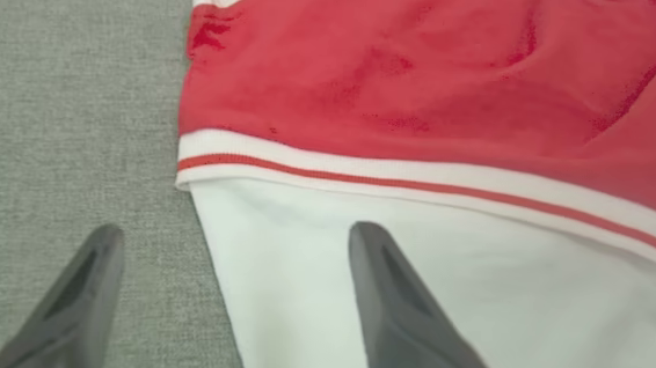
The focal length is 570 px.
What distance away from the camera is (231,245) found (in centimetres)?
15.9

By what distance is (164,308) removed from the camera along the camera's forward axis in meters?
0.144

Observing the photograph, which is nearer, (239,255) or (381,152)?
(239,255)

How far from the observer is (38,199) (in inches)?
6.16

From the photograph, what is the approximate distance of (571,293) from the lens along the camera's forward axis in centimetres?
17.3

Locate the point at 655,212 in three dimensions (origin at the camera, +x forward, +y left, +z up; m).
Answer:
(0.191, -0.101, -0.009)

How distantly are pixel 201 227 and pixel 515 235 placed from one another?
0.094 metres

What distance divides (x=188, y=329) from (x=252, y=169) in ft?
0.177

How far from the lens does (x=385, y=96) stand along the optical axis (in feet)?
0.692

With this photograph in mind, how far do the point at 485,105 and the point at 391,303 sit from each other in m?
0.143

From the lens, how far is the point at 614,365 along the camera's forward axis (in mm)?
165

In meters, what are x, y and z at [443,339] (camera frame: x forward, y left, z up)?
(0.081, -0.016, -0.022)

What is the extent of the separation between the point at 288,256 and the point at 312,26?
0.347 feet

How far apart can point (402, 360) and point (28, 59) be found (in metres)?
0.178

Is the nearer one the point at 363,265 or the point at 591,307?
the point at 363,265

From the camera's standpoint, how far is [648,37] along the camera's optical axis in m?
0.264

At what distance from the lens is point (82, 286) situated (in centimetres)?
8.5

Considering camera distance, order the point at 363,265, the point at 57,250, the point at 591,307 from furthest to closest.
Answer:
the point at 591,307 → the point at 57,250 → the point at 363,265

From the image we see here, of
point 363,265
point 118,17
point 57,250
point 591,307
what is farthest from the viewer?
point 118,17

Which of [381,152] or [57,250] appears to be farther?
[381,152]

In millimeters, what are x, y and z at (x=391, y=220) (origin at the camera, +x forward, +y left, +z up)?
(171, -18, -11)

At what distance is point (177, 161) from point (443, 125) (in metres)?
0.094

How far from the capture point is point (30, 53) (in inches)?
7.68
